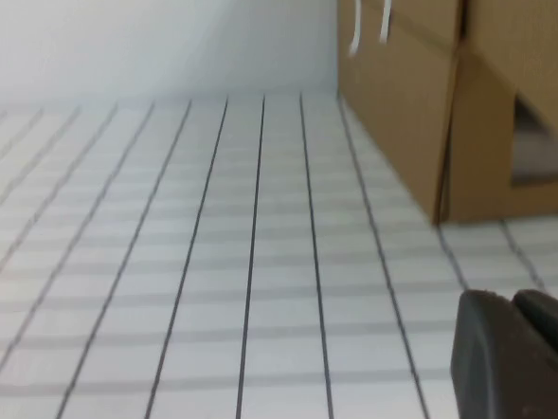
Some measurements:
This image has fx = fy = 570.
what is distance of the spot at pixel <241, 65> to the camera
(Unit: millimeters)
660 millimeters

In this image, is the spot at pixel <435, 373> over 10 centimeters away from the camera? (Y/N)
Y

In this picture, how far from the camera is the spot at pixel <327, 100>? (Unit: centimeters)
64.6 centimeters

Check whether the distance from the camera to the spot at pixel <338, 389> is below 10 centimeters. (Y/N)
N

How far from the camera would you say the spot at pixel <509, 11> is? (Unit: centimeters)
29.3 centimeters

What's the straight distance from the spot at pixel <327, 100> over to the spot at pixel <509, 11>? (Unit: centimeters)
35.8 centimeters

